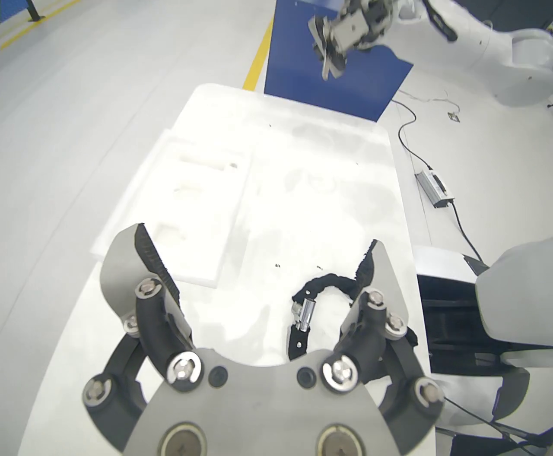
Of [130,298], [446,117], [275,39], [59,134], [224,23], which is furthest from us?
[224,23]

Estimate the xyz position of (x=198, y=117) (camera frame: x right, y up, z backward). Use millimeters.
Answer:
(-174, 302, -537)

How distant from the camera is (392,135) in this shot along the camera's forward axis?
1647 mm

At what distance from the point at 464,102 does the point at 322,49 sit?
10.554 feet

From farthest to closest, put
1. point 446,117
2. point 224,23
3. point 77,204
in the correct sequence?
point 224,23
point 446,117
point 77,204

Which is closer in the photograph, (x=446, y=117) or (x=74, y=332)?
(x=74, y=332)

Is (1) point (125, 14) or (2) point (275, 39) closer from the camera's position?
(2) point (275, 39)

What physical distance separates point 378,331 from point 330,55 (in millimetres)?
247

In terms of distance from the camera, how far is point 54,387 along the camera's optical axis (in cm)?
24.8

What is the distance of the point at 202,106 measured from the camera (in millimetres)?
557

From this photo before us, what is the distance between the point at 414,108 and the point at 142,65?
97.58 inches

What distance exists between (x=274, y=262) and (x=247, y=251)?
5.4 centimetres

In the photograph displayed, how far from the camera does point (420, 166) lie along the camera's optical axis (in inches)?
60.00

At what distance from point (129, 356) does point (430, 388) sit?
0.339 feet

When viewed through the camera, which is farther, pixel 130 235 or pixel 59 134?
pixel 59 134

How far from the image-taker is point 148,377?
0.28 metres

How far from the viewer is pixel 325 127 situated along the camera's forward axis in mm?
589

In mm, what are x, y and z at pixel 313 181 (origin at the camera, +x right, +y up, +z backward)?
(116, 119, -492)

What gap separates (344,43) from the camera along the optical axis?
18.6 centimetres

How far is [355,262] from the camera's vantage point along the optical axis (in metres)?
0.41

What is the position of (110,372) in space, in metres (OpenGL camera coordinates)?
(-0.053, -0.049, -0.067)

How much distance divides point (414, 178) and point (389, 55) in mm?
1196

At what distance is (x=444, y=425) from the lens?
0.56 metres
